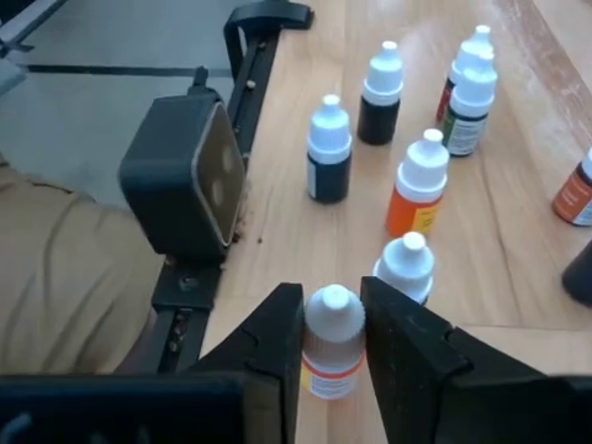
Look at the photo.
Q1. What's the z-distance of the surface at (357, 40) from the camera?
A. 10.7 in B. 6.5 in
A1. A

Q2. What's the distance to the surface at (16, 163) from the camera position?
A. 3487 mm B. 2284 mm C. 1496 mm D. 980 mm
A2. C

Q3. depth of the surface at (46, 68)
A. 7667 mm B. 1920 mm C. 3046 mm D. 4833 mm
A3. B

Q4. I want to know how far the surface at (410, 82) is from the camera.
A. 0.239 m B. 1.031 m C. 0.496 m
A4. A

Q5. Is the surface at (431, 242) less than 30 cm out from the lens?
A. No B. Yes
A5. B

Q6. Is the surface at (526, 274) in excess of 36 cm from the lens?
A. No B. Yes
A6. A

